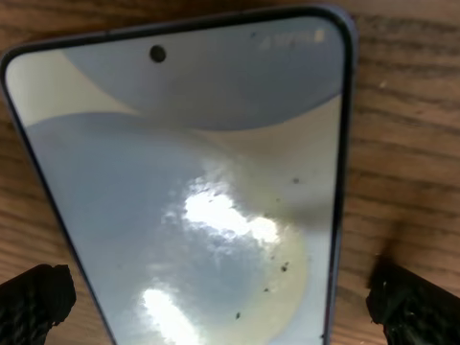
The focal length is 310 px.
[request] How much distance separates the camera from the phone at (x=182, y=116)?
A: 0.051 metres
B: 0.034 metres
C: 0.075 metres
D: 0.023 metres
[reply] C
[request] up or down in the picture so the gripper points at the phone
A: down
B: up
[reply] B
[request] Relative to my fingertips, how far to the side is the phone?
[reply] 0.005 metres to the left
